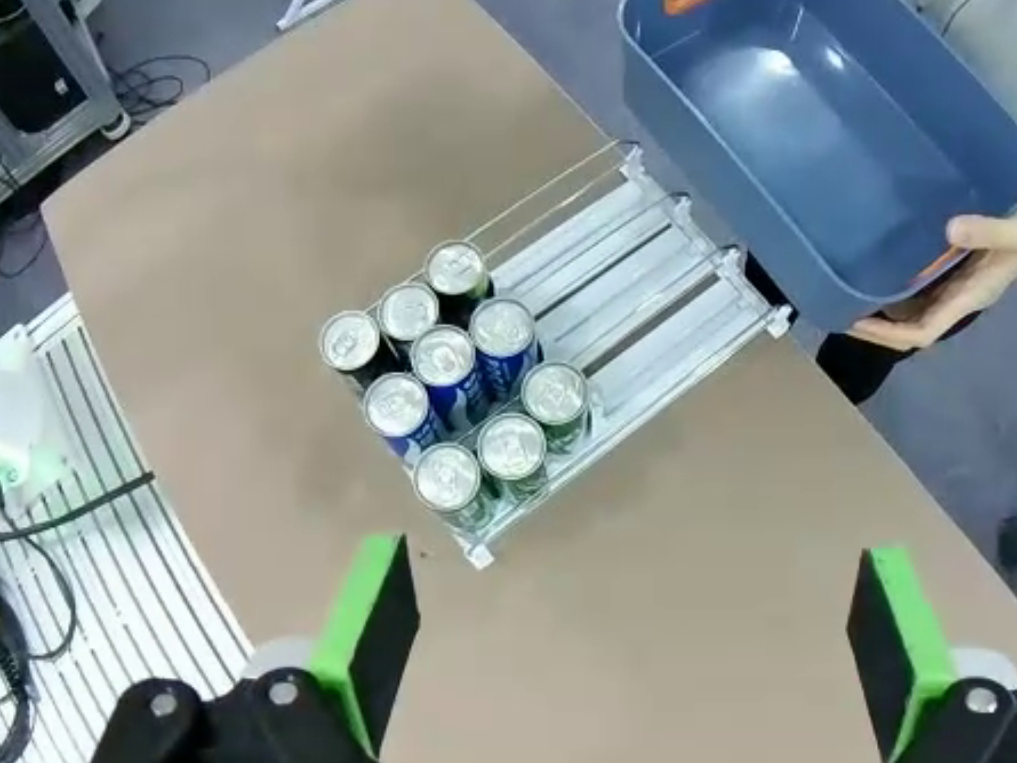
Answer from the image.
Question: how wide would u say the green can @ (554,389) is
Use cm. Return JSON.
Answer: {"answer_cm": 5.1}

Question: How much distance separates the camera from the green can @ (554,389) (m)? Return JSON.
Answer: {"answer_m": 0.631}

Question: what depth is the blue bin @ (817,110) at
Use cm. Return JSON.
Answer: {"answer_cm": 62.0}

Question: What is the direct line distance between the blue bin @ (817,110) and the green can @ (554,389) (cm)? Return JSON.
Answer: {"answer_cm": 30.0}

